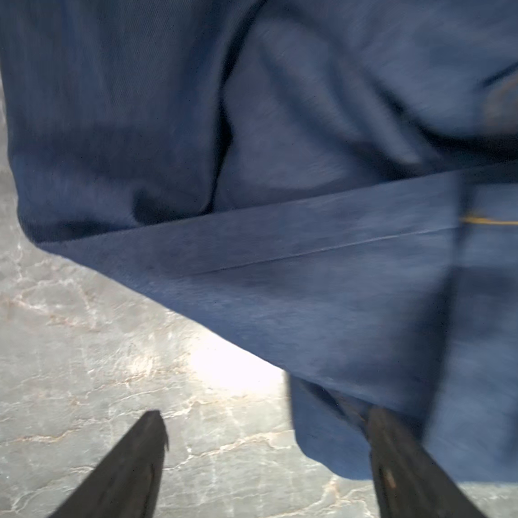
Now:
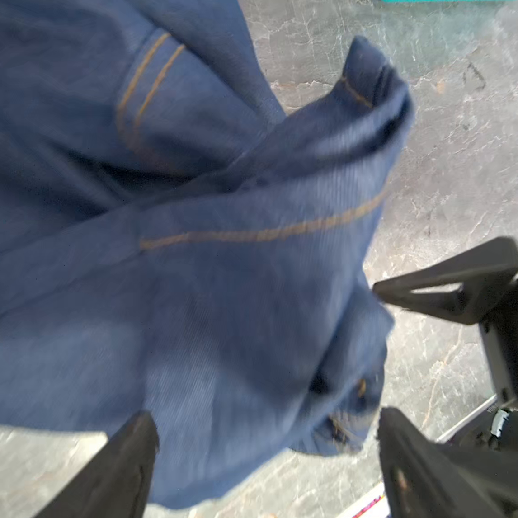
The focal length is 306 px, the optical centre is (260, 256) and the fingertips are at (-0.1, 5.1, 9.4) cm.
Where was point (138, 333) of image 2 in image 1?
[419, 307]
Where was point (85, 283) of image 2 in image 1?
[386, 244]
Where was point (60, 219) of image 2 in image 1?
[367, 172]
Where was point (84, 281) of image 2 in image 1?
[385, 242]
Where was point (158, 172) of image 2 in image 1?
[479, 143]
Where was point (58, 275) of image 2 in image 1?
[361, 229]
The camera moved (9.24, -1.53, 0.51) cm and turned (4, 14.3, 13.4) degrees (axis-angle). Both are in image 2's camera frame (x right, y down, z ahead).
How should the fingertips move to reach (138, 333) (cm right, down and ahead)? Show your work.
Same point in image 1: (419, 307)
Lens distortion: small
Corrected for the turn = (419, 307) rotated by (-4, -14.3, -13.4) degrees = (342, 297)
Shift in x = 342 - 138 = 204 px
Pixels from centre = 342 - 260 = 82 px
Depth = (focal length * move right - pixels from centre * move ahead) / shift = (306 * 9.24 - 82 * 0.51) / 204 = (2827.44 - 41.82) / 204 = 2785.62 / 204 = 13.7 cm
Right of the camera ≈ -5.5 cm
Down from the camera ≈ 3.2 cm
Offset = (right, down, depth) - fingertips = (-5.5, 3.2, 13.7) - (-0.1, 5.1, 9.4) = (-5.4, -1.9, 4.3) cm
Between the fingers? no
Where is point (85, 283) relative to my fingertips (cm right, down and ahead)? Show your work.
Same point in image 1: (386, 244)
Lens distortion: small
Corrected for the turn = (386, 244) rotated by (-4, -14.3, -13.4) degrees = (301, 247)
Shift in x = 301 - 85 = 216 px
Pixels from centre = 301 - 260 = 41 px
Depth = (focal length * move right - pixels from centre * move ahead) / shift = (306 * 9.24 - 41 * 0.51) / 216 = (2827.44 - 20.91) / 216 = 2806.53 / 216 = 13.0 cm
Right of the camera = (x - centre x) * depth / focal length = (85 - 260) * 13.0 / 306 = -7.4 cm
Down from the camera = (y - centre y) * depth / focal length = (283 - 256) * 13.0 / 306 = 1.1 cm
Offset = (right, down, depth) - fingertips = (-7.4, 1.1, 13.0) - (-0.1, 5.1, 9.4) = (-7.3, -4.0, 3.6) cm
Between the fingers? no
